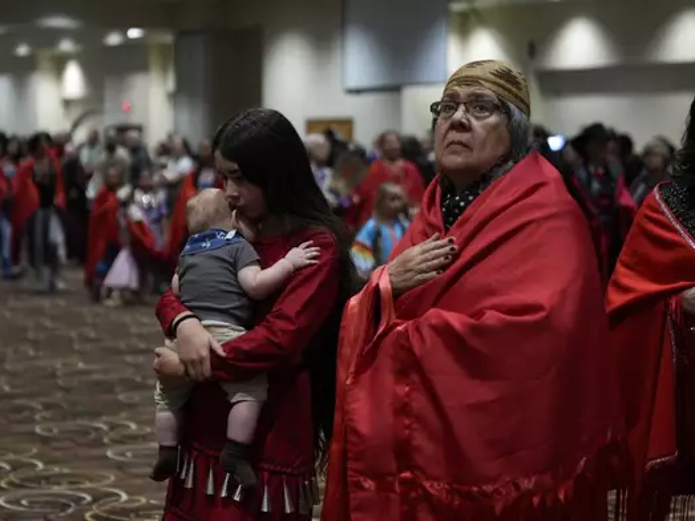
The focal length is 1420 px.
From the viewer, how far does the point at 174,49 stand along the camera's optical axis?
938 inches

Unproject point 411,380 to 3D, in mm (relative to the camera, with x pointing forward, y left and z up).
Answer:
(2703, -122, -229)

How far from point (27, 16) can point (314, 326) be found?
65.6 ft

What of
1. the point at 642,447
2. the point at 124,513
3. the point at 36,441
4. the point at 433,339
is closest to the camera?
the point at 433,339

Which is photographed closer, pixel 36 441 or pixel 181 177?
pixel 36 441

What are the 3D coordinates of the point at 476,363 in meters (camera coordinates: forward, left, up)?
(2.65, -0.24, -0.19)

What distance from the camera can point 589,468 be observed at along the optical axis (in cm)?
274

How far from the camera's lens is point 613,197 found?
1007 cm

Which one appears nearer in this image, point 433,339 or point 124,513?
point 433,339

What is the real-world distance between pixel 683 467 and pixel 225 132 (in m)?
1.37

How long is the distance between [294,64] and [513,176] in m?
19.4

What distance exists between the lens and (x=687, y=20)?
16.9 meters

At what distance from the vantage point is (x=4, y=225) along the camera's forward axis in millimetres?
15883

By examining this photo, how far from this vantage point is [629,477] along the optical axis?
9.66ft

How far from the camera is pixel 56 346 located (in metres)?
10.0

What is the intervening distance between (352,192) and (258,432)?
825cm

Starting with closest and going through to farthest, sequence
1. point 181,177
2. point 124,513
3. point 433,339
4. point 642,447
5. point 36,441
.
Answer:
point 433,339
point 642,447
point 124,513
point 36,441
point 181,177

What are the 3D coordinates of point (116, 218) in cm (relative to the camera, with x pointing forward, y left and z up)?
(1331, 218, 39)

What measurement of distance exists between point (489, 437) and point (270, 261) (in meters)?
0.62

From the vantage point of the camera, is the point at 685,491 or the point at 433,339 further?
the point at 685,491

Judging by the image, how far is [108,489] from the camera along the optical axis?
5.62m

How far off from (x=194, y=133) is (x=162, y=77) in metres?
2.55

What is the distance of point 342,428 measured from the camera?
2.76 metres
